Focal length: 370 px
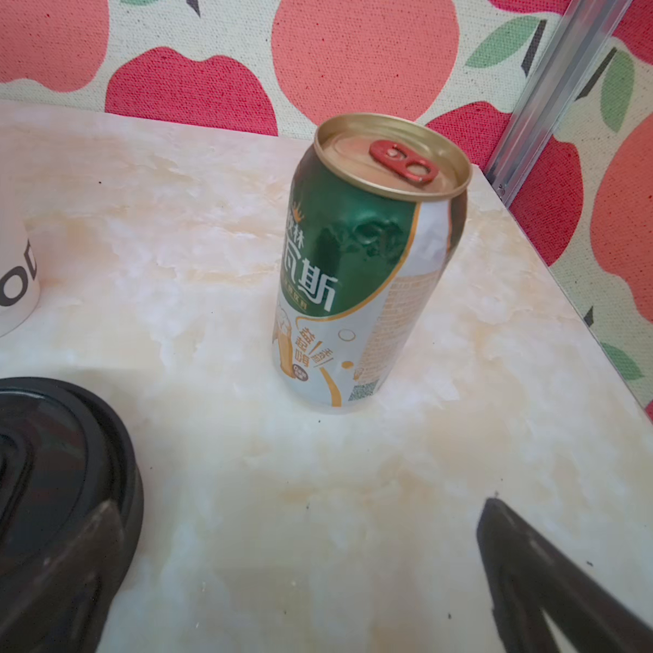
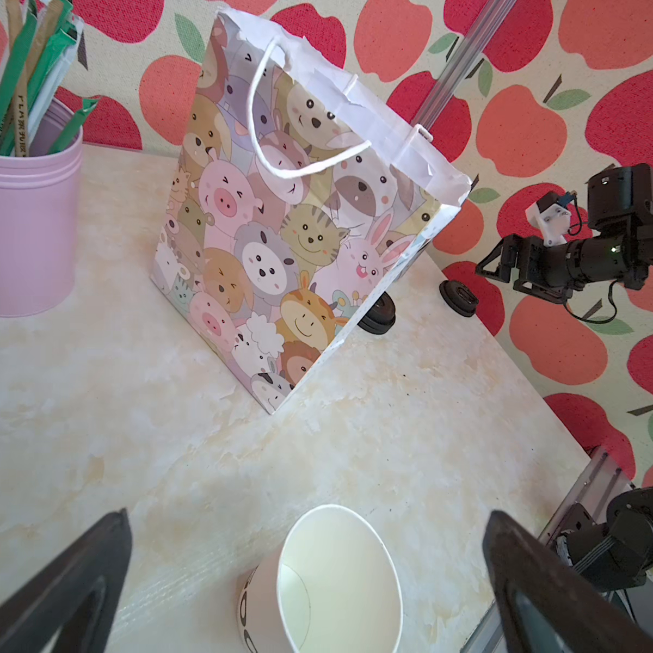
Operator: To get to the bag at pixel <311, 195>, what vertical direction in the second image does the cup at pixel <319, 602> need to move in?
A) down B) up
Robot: B
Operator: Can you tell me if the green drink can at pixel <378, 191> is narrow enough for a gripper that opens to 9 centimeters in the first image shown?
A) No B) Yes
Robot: B
